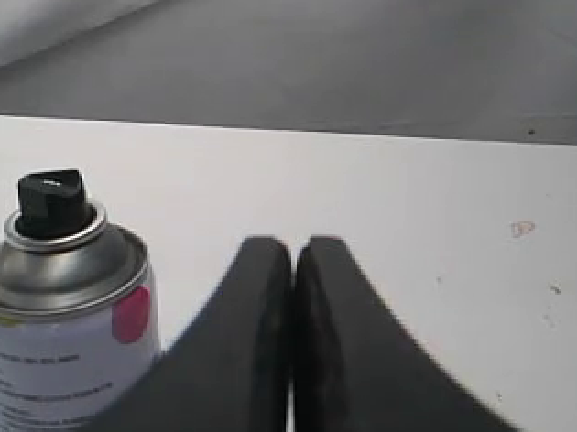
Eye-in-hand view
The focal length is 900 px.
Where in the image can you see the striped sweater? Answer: I can't find the striped sweater in this picture.
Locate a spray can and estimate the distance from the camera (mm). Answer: (61,324), 289 millimetres
